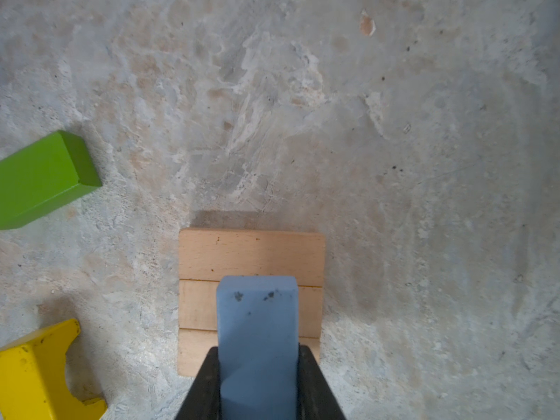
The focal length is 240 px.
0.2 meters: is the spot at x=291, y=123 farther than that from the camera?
no

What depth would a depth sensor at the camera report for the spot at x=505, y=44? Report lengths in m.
0.134

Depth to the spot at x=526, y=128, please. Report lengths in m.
0.135

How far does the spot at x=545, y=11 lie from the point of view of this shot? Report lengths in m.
0.135

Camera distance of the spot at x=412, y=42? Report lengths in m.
0.134

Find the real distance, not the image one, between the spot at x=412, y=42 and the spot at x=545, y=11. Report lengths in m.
0.062

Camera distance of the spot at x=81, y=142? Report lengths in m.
0.129

